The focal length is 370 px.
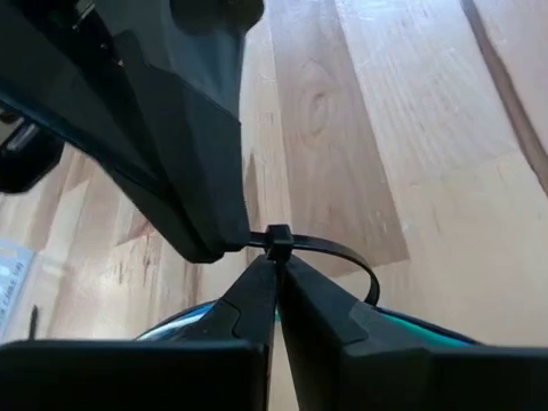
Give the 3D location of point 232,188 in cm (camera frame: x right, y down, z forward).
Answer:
(-1.2, -0.5, 10.1)

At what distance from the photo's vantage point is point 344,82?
19.5 cm

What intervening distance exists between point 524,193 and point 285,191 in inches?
3.71

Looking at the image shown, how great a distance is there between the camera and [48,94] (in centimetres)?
10.4

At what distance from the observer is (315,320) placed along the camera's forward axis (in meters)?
0.070

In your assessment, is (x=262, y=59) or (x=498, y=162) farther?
(x=262, y=59)

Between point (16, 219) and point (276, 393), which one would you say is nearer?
point (276, 393)

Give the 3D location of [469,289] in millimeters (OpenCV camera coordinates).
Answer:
(61, 26, 121)

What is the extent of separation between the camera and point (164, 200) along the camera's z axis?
0.103m

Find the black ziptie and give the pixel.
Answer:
(333,251)

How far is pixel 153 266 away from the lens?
20.9cm

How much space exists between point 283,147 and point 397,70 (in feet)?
0.214

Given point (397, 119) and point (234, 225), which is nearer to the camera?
point (234, 225)

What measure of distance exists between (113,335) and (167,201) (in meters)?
0.138

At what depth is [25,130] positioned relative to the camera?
0.132m

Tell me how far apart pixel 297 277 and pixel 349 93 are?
0.129 m

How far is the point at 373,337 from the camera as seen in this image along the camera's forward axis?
61 millimetres

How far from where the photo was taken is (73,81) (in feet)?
0.338
